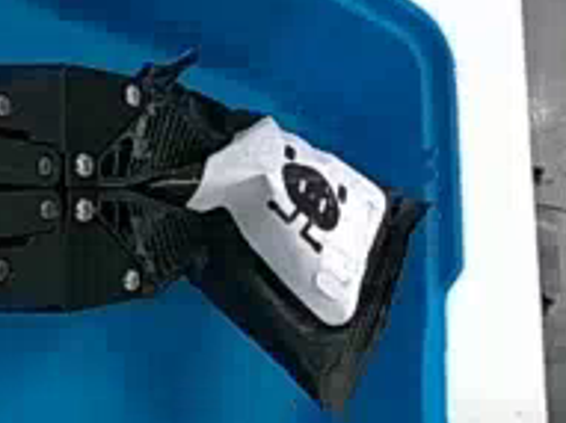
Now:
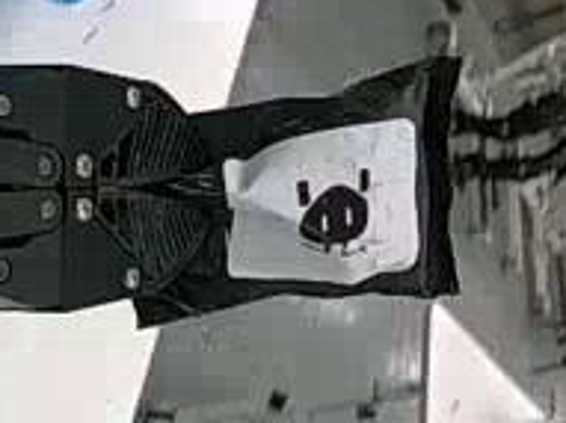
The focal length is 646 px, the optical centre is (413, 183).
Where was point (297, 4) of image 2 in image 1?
out of view
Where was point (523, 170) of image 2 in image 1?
out of view
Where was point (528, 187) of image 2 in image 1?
out of view
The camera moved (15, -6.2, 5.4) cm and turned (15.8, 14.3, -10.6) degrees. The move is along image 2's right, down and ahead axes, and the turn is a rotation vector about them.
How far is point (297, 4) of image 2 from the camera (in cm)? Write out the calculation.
Match in image 1: out of view, so can't triangulate
Depth by eye: about 236.6 cm
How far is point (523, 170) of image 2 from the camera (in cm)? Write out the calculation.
Match in image 1: out of view, so can't triangulate
Depth by eye: about 334.3 cm
